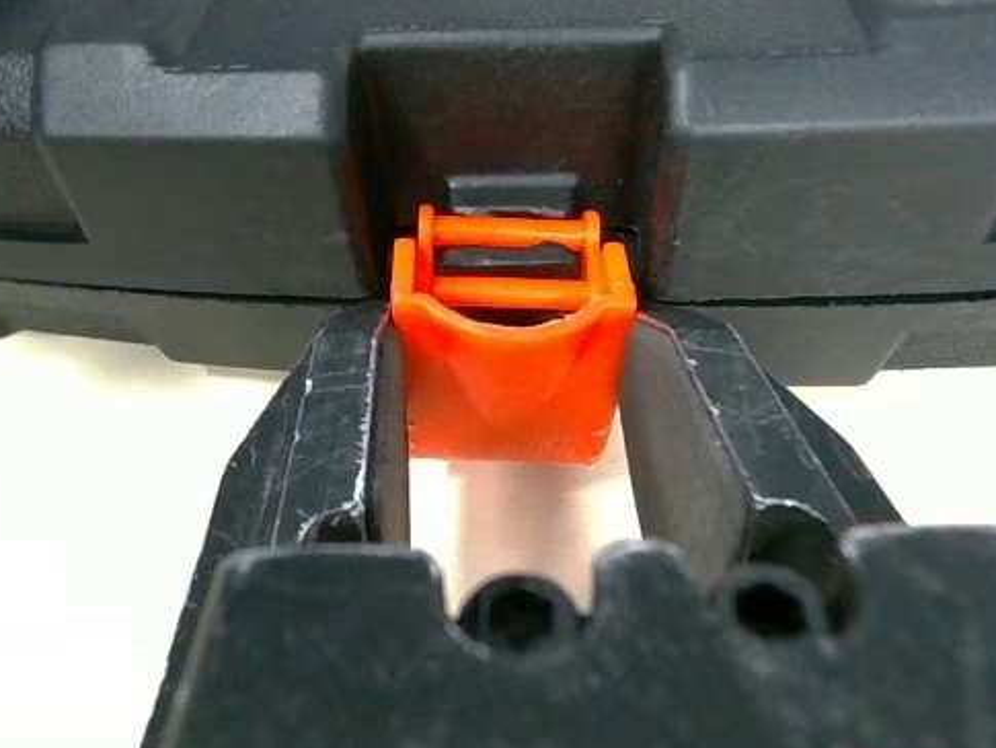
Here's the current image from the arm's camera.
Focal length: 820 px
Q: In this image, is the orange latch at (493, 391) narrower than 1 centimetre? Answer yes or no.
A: No
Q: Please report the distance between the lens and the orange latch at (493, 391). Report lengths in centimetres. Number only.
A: 10.0
